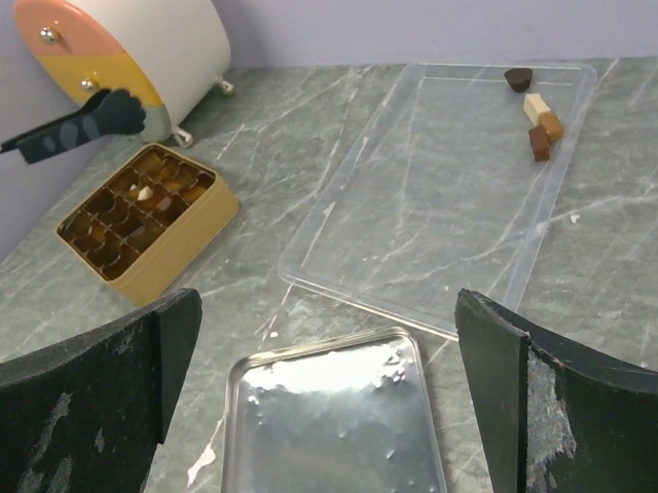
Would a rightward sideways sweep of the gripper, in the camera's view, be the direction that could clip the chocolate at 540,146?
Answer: yes
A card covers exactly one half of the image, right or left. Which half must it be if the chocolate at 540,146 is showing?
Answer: left
